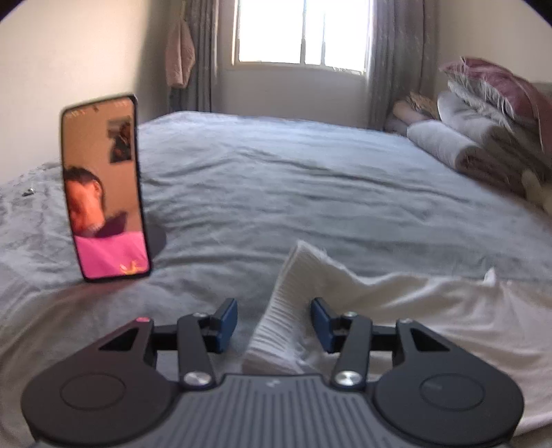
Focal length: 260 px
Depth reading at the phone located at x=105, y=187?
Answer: About 180 mm from the camera.
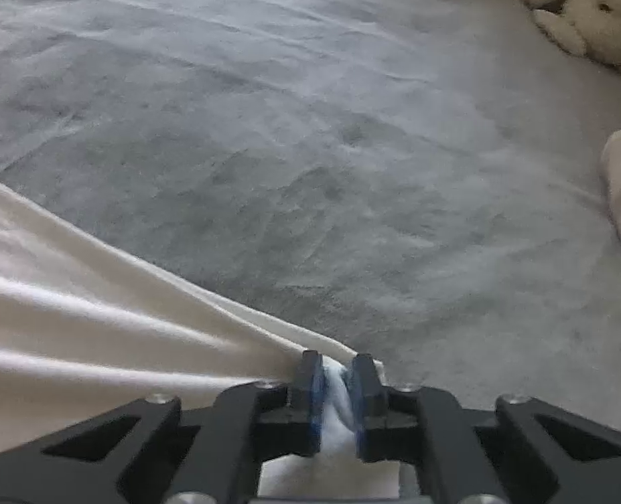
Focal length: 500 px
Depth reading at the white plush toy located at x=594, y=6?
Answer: About 448 mm from the camera.
